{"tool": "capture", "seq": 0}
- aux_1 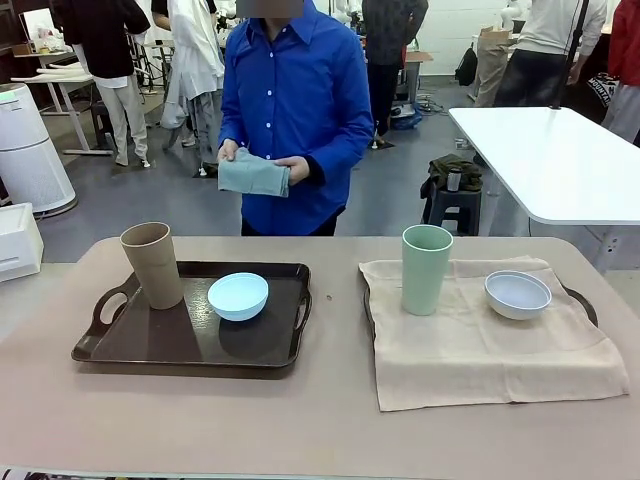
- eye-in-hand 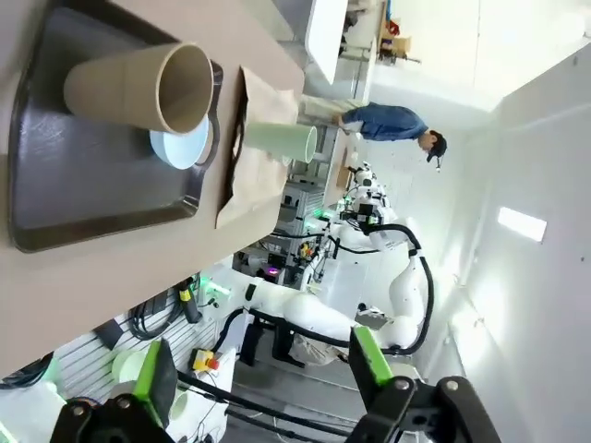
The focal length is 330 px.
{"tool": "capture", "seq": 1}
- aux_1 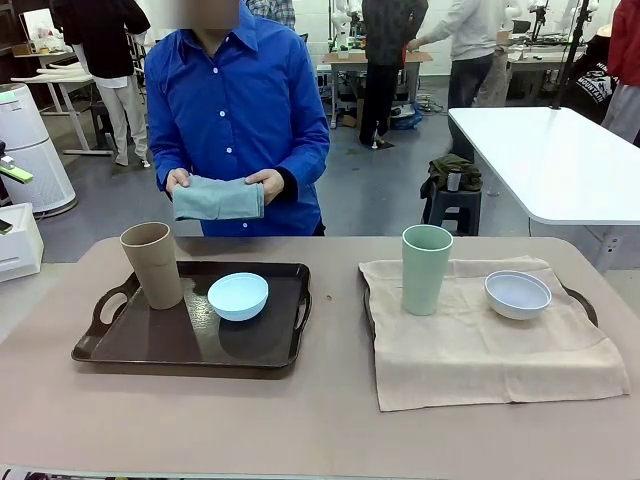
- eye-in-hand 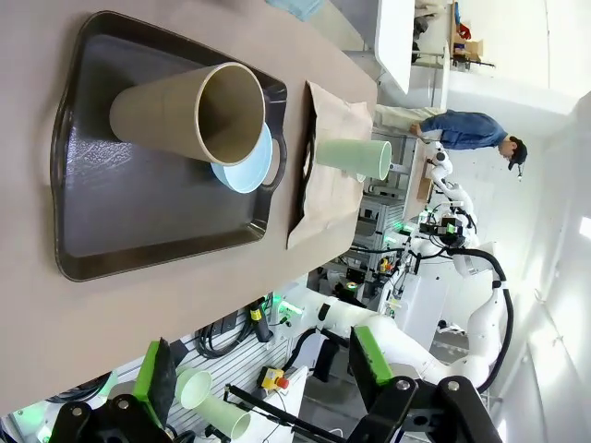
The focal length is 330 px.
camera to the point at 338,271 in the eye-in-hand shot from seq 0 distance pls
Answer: Looks like 2.73 m.
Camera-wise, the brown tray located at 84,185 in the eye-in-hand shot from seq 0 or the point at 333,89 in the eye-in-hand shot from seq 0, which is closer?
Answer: Looks like the brown tray located at 84,185 in the eye-in-hand shot from seq 0.
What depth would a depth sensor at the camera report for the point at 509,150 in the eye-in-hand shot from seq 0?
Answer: I'd say 3.14 m.
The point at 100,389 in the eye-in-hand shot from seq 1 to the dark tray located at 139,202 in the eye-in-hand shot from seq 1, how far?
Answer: Just about 0.36 m.
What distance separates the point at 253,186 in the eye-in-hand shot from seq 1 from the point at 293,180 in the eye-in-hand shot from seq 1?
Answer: Roughly 0.23 m in a straight line.
